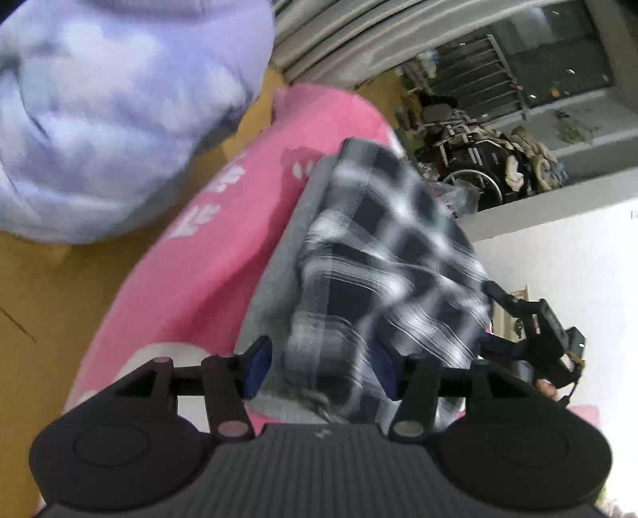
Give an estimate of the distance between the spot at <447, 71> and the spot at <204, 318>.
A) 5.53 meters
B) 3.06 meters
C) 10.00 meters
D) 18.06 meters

B

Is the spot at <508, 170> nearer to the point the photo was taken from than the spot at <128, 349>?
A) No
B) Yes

A

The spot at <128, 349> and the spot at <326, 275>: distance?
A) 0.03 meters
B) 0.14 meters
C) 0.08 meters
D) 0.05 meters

B

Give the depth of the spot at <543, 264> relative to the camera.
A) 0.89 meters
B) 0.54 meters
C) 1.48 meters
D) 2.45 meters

C

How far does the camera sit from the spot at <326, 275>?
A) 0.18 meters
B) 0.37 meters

A

